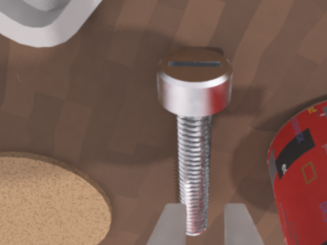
| depth difference (the point at [84, 62] farther than the bolt located at [194, 96]) (centimetres) | 3 |
| depth difference (the coaster located at [28, 204] farther than the point at [195, 183]) (centimetres) | 5 |
| depth difference (the point at [266, 160] farther than the point at [85, 74]) (centimetres) | 3 |
| depth difference (the point at [146, 203] farther than the point at [141, 37]) (centimetres) | 7 |
| the point at [173, 57] observed depth (centimetres) | 15 |
| point-to-point distance the point at [195, 183]–the bolt located at [194, 96] (centimetres) | 6 |
